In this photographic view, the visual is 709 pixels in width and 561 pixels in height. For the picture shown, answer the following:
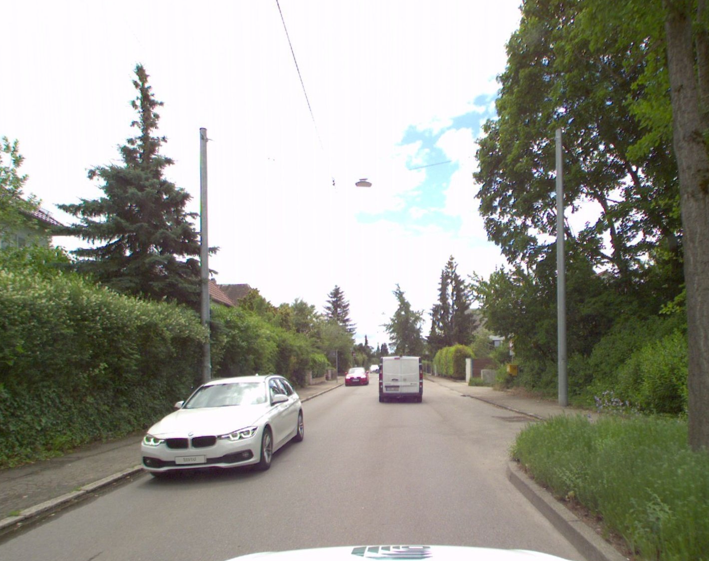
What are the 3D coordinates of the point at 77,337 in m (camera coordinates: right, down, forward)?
(-5.27, 1.11, 9.57)

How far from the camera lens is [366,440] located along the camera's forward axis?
951cm

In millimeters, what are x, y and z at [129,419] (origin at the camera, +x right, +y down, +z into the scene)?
(-5268, 3251, 11410)

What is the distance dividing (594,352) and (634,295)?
4.04 m

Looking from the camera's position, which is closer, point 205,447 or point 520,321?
point 205,447

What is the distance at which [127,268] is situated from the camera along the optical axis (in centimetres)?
1550

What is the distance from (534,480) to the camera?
5153 mm

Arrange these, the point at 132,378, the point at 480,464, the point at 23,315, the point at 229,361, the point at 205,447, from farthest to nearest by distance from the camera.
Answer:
the point at 229,361, the point at 132,378, the point at 23,315, the point at 205,447, the point at 480,464

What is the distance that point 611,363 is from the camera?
14205mm

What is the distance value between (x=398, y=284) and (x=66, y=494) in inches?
2475

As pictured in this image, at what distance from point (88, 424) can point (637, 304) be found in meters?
16.6

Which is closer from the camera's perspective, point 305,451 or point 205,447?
point 205,447

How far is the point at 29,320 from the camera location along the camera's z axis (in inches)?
329

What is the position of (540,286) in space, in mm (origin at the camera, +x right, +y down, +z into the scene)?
(8176, 277, 20839)

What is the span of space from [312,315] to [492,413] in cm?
4200

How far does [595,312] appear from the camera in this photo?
1688cm

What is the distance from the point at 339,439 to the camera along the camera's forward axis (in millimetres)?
9772

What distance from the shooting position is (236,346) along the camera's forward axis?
1850 cm

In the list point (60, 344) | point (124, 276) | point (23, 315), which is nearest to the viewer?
point (23, 315)

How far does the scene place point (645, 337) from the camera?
14255 mm

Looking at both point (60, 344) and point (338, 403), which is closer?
point (60, 344)

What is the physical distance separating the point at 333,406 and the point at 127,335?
10038 millimetres

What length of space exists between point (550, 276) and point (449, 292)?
147 ft
